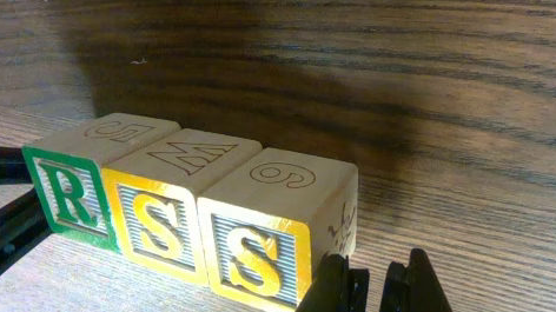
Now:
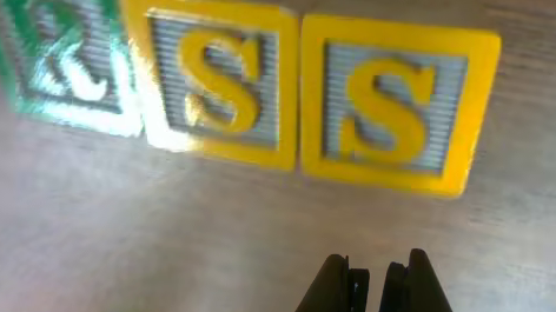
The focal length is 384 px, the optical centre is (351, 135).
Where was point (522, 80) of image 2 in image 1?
[401, 226]
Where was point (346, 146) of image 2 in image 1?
[234, 278]
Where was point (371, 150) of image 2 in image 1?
[249, 283]
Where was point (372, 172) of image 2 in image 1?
[254, 299]
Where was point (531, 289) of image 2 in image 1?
out of view
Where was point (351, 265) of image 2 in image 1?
on the gripper
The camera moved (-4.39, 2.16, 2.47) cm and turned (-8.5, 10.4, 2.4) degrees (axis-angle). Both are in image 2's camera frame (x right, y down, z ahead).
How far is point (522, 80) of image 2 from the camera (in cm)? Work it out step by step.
Match in image 1: (401, 226)
Lens distortion: small
Without the rotation = (401, 226) rotated by (8.5, -10.4, -2.4) degrees = (333, 166)
Shift in x = 333 - 522 = -189 px
Pixels from centre = 333 - 351 = -18 px
Depth = (focal length * move right - pixels from centre * move ahead) / shift = (384 * (-4.39) - (-18) * 2.47) / (-189) = (-1685.76 - (-44.46)) / (-189) = -1641.3 / (-189) = 8.7 cm
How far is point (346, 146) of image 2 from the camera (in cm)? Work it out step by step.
Match in image 1: (234, 278)
Lens distortion: small
Without the rotation = (234, 278) rotated by (8.5, -10.4, -2.4) degrees = (165, 230)
Shift in x = 165 - 346 = -181 px
Pixels from centre = 165 - 351 = -186 px
Depth = (focal length * move right - pixels from centre * move ahead) / shift = (384 * (-4.39) - (-186) * 2.47) / (-181) = (-1685.76 - (-459.42)) / (-181) = -1226.34 / (-181) = 6.8 cm
